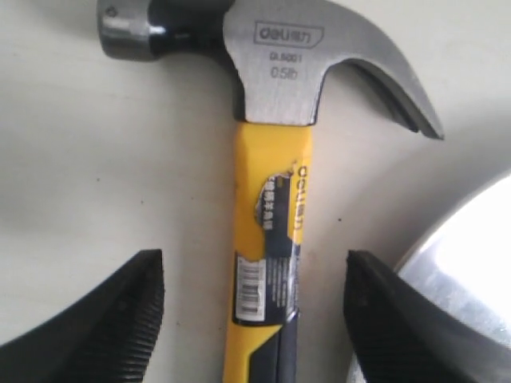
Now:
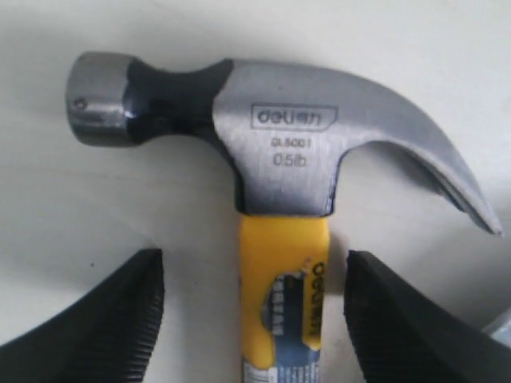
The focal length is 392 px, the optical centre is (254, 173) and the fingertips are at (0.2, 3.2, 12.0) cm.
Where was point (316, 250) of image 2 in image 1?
[301, 155]
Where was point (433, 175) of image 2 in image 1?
[392, 94]
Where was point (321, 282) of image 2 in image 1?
[303, 183]
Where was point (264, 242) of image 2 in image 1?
[259, 146]
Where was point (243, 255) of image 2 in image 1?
[240, 159]
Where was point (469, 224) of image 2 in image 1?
[419, 144]
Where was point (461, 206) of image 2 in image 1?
[413, 120]
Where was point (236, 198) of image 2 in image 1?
[235, 110]
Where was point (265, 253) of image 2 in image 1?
[259, 156]
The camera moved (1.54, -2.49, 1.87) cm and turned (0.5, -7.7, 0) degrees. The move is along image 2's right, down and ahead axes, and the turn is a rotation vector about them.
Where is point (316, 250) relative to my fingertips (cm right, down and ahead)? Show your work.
In image 1: (301, 155)
Lens distortion: small
Without the rotation = (301, 155) rotated by (-0.5, 7.7, 0) degrees = (356, 158)
Parallax in y = 158 - 250 = -92 px
Pixels from centre = 158 - 173 = -15 px
Depth = (focal length * move down - pixels from centre * move ahead) / parallax = (392 * (-2.49) - (-15) * 1.87) / (-92) = (-976.08 - (-28.05)) / (-92) = -948.03 / (-92) = 10.3 cm
Right of the camera = (x - centre x) * depth / focal length = (316 - 254) * 10.3 / 392 = 1.6 cm
Down from the camera = (y - centre y) * depth / focal length = (250 - 173) * 10.3 / 392 = 2.0 cm
From the fingertips = (right, down, depth) - fingertips = (1.6, 2.0, 10.3) - (0.2, 3.2, 12.0) = (1.4, -1.2, -1.7) cm
Would closing now pinch that exact spot? maybe
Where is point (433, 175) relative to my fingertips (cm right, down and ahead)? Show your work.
In image 1: (392, 94)
Lens distortion: small
Without the rotation = (392, 94) rotated by (-0.5, 7.7, 0) degrees = (454, 93)
Parallax in y = 93 - 175 = -82 px
Pixels from centre = 93 - 173 = -80 px
Depth = (focal length * move down - pixels from centre * move ahead) / parallax = (392 * (-2.49) - (-80) * 1.87) / (-82) = (-976.08 - (-149.6)) / (-82) = -826.48 / (-82) = 10.1 cm
Right of the camera = (x - centre x) * depth / focal length = (433 - 254) * 10.1 / 392 = 4.6 cm
Down from the camera = (y - centre y) * depth / focal length = (175 - 173) * 10.1 / 392 = 0.1 cm
From the fingertips = (right, down, depth) - fingertips = (4.6, 0.1, 10.1) - (0.2, 3.2, 12.0) = (4.4, -3.1, -1.9) cm
Would closing now pinch that exact spot? no
